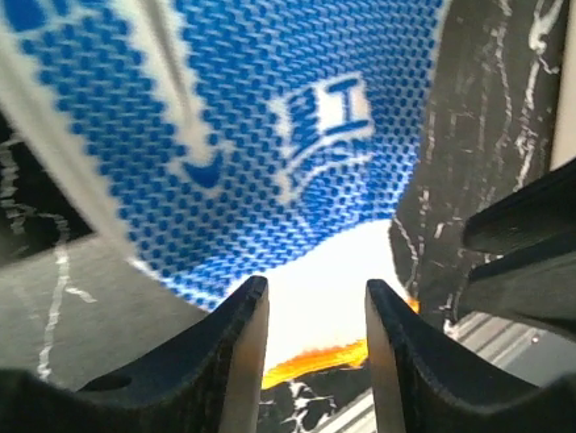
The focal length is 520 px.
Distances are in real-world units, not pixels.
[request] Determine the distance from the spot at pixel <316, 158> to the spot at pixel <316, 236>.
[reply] 28 millimeters
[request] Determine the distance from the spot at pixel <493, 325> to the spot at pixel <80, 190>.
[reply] 322 millimeters
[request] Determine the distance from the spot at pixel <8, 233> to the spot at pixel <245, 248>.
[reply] 64 millimeters
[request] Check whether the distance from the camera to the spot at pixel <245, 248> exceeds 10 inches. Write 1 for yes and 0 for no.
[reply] 0
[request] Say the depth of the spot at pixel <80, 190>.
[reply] 134 millimeters
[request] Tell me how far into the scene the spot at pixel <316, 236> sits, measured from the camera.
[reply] 177 millimeters
